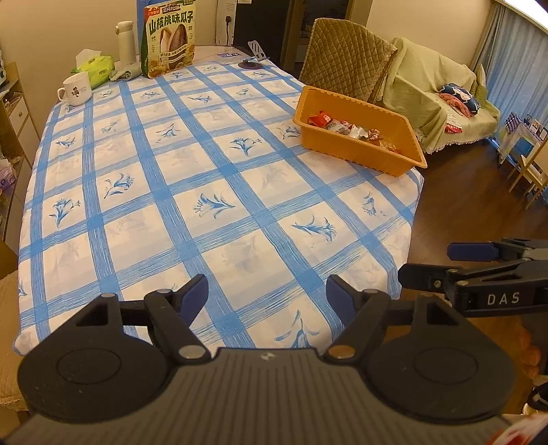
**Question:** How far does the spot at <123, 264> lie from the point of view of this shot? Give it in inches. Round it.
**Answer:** 12

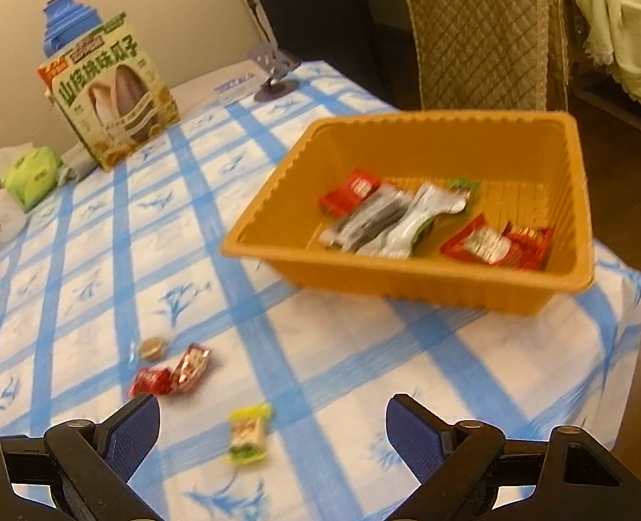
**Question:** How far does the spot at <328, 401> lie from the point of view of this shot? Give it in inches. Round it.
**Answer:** 12

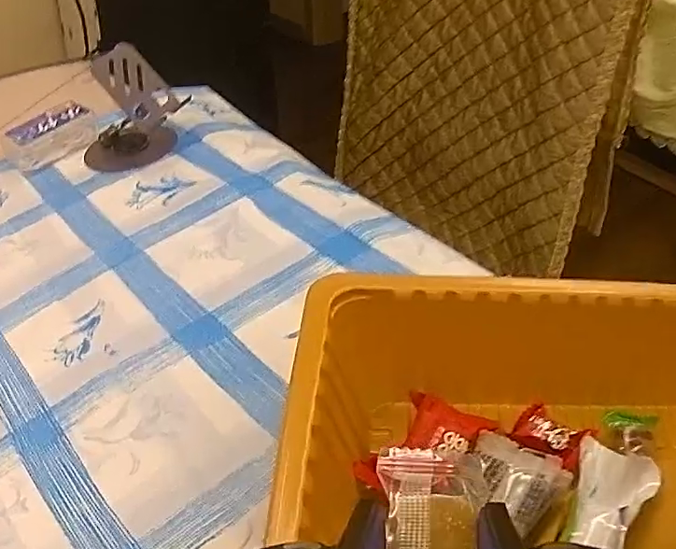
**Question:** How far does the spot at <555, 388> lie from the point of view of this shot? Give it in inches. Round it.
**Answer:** 14

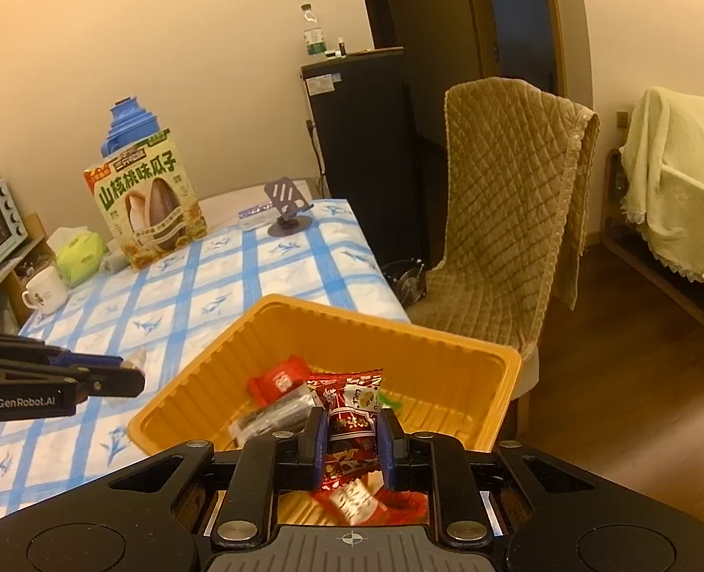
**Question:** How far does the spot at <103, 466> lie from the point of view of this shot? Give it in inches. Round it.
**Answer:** 13

